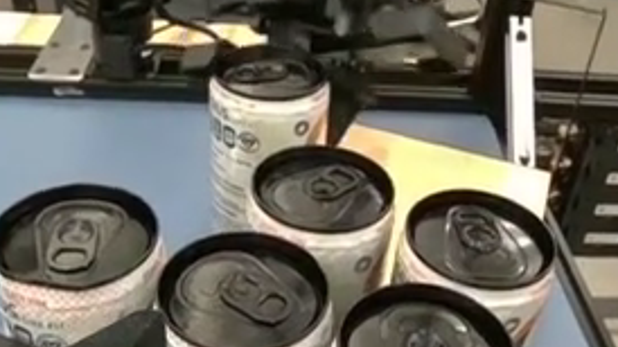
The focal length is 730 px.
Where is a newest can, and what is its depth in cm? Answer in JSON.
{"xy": [479, 251], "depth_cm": 25.5}
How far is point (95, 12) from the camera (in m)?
0.655
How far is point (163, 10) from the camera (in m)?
0.671
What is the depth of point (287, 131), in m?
0.328
